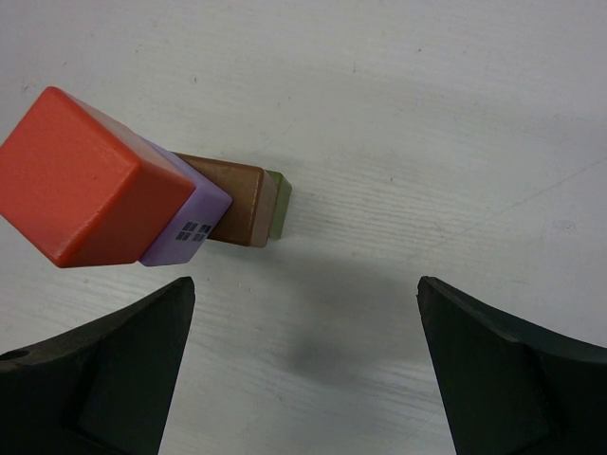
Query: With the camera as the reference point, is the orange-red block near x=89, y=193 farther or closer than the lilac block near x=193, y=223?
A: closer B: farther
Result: A
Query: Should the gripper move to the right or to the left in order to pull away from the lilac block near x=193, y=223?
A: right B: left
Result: A
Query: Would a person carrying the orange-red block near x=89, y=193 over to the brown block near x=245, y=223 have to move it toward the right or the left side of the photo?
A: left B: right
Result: B
